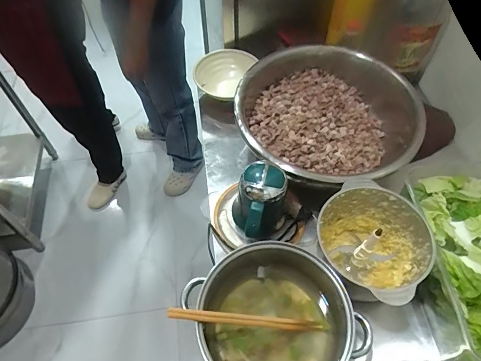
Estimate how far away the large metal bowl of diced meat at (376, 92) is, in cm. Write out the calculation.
Opposite edges: (234, 116), (425, 116)
True size ≈ 42.5 cm
Size in the image = 425 - 234 = 191 px
Focal length ≈ 360 px
Distance from the camera = focal length × true size / size in the image = 360 × 42.5 / 191 = 80.1 cm
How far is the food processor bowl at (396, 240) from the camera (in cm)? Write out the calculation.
Opposite edges: (370, 180), (370, 301)
True size ≈ 21.9 cm
Size in the image = 301 - 180 = 121 px
Distance from the camera = focal length × true size / size in the image = 360 × 21.9 / 121 = 65.2 cm
